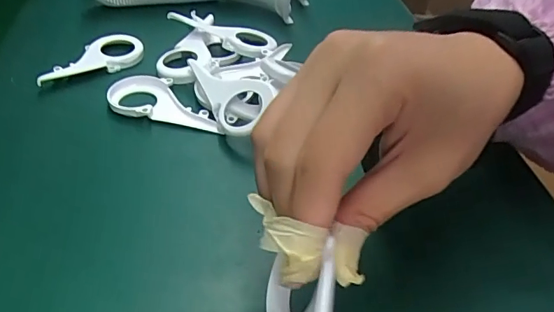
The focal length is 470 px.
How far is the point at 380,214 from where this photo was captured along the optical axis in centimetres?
19.1

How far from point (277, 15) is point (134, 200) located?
0.238m

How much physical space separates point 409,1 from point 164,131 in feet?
2.086

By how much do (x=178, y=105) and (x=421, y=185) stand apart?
0.203m

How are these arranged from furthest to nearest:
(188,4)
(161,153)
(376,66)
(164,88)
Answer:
1. (188,4)
2. (164,88)
3. (161,153)
4. (376,66)

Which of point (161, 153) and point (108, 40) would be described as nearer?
point (161, 153)

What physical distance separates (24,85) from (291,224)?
0.277 meters

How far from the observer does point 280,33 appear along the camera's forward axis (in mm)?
447

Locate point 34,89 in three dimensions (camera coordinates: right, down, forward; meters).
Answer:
(-0.181, -0.050, 0.340)

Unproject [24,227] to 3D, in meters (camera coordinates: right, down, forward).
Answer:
(-0.183, 0.052, 0.331)

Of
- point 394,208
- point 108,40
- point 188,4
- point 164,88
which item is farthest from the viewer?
point 188,4

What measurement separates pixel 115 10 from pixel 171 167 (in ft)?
0.765

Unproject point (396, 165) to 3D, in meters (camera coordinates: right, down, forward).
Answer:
(0.046, 0.004, 0.190)

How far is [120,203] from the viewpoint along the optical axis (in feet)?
1.079

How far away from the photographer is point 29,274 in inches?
13.20

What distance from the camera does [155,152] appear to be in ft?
1.040

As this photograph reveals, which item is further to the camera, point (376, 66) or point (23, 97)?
point (23, 97)

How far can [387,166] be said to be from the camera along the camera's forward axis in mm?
191

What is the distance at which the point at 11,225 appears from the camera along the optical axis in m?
0.330

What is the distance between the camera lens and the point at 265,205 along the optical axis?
190mm

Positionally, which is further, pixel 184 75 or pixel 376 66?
pixel 184 75

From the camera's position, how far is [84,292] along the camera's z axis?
34.2cm

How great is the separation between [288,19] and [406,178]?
1.004ft
